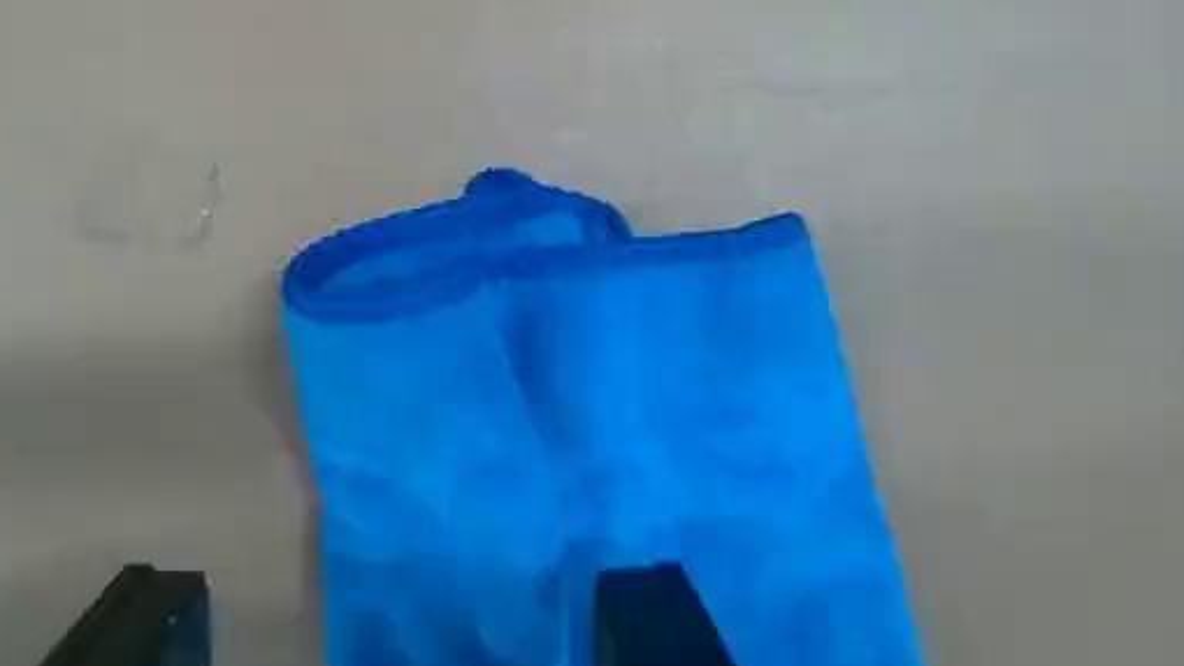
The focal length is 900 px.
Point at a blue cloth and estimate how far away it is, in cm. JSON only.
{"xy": [597, 502], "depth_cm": 17.7}
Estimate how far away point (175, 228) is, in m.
0.199
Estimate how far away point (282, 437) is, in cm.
20.2
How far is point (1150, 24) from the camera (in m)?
0.202
